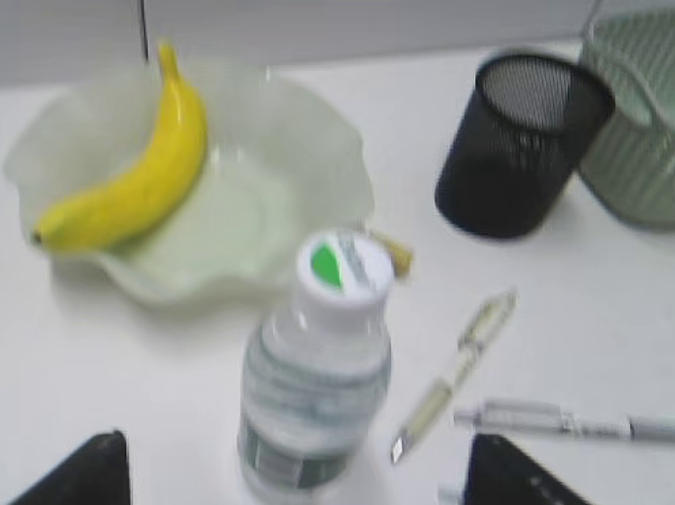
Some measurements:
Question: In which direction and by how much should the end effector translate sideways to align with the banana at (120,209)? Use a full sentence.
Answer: Relative to the jaws, the side-to-side position of the banana at (120,209) is 10 centimetres to the left.

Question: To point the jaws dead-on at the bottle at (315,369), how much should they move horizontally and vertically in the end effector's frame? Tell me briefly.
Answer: Shift 1 centimetre to the right and 3 centimetres down.

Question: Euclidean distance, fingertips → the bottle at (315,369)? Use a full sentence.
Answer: The gap from the gripper tips to the bottle at (315,369) is around 11 centimetres.

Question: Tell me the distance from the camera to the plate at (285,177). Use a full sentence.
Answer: The distance between the lens and the plate at (285,177) is 46 centimetres.

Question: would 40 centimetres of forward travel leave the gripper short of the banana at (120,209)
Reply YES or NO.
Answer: NO

